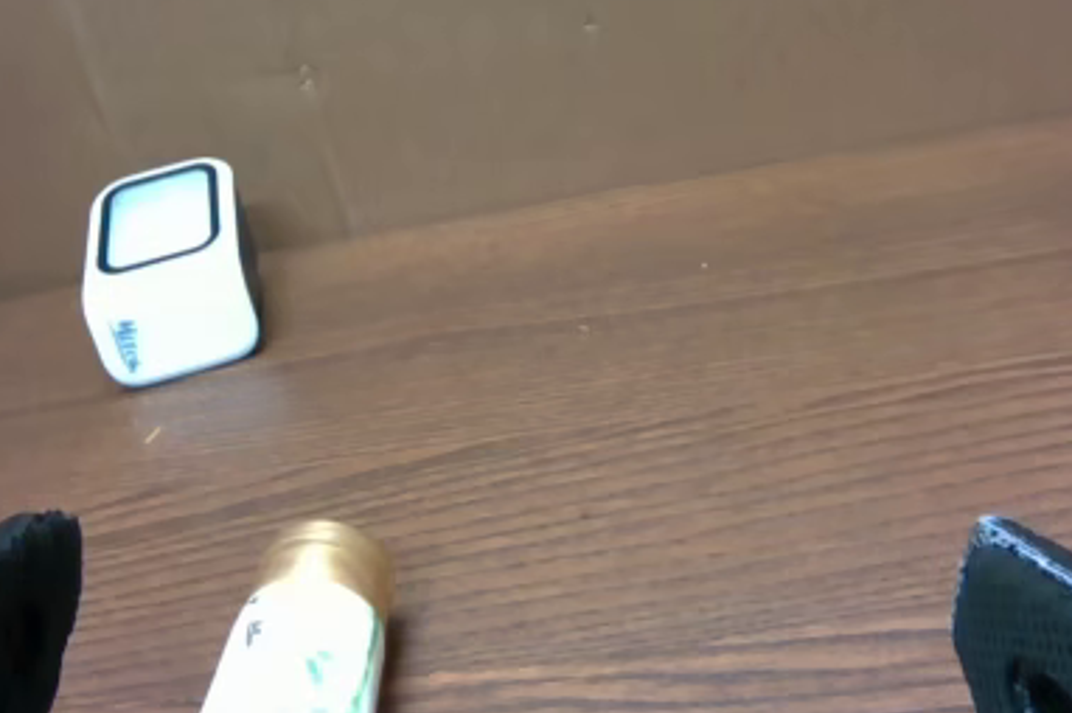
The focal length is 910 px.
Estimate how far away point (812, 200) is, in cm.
57.1
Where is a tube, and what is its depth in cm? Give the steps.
Location: (298, 680)
Opposite edges: (233, 626), (383, 648)
Span in the image = sqrt((383 - 233)**2 + (648 - 626)**2) = 152 px
True span ~ 4.8 cm
Distance = focal length * true span / span in the image = 910 * 4.8 / 152 = 28.7 cm
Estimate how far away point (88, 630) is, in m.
0.36
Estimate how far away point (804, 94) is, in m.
0.61
